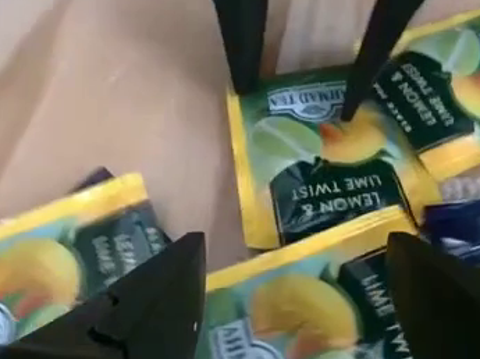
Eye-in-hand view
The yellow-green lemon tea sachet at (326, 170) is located 5.3 cm from the end effector's fingertips.
